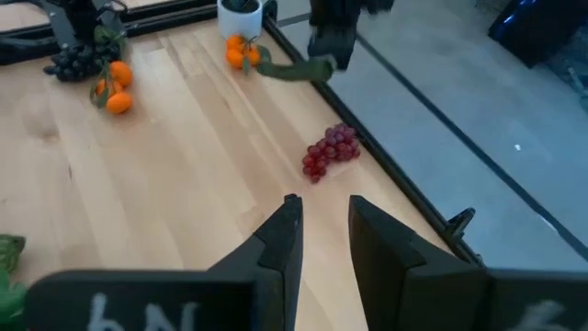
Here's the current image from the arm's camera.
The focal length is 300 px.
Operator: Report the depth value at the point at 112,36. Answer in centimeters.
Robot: 59.9cm.
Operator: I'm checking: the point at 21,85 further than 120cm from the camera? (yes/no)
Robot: No.
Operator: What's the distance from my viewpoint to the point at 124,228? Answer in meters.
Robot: 0.445m.
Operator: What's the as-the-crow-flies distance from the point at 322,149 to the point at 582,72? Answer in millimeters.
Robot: 2794mm.
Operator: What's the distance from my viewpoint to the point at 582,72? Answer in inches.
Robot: 86.6in.
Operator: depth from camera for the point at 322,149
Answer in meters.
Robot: 0.531m.
